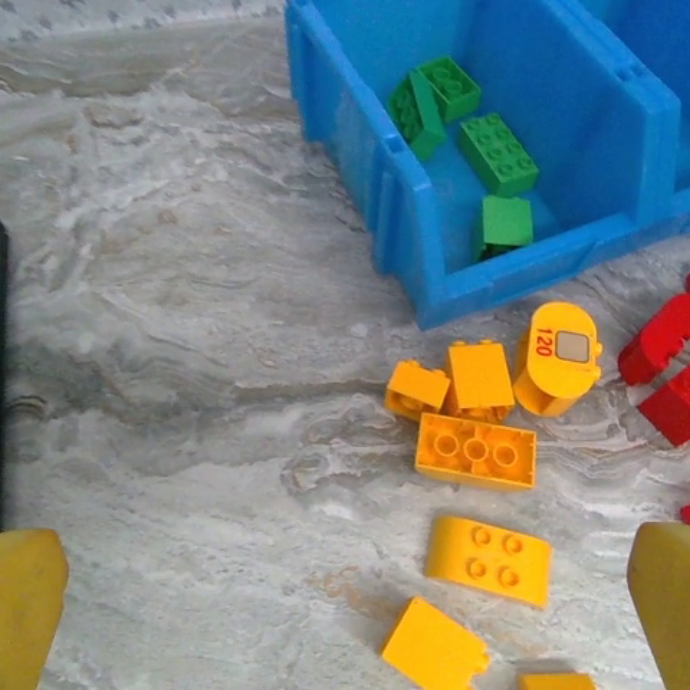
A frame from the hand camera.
Suppose a leash fixed at the camera lets a toy go as far as the orange lego seen at (475,554) at most. Could the toy get to the green cube brick seen at (413,111)? no
Someone ordered these by distance from the lens, farthest first: the orange lego seen at (475,554), then the green cube brick seen at (413,111). Is that wrong or correct? wrong
